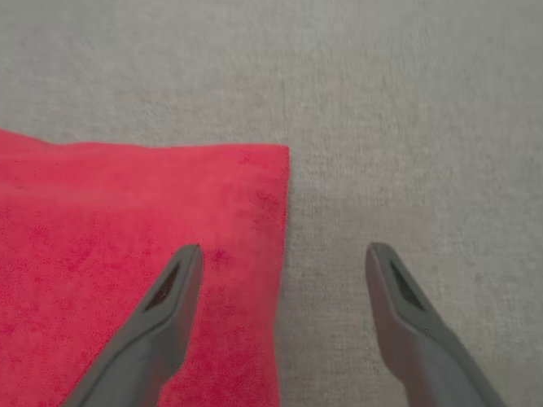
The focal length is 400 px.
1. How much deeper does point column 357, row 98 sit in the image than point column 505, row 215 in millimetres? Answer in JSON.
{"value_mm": 36}
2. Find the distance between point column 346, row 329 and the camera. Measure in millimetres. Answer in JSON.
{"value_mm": 164}
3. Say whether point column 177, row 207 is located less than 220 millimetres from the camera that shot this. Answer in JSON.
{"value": true}
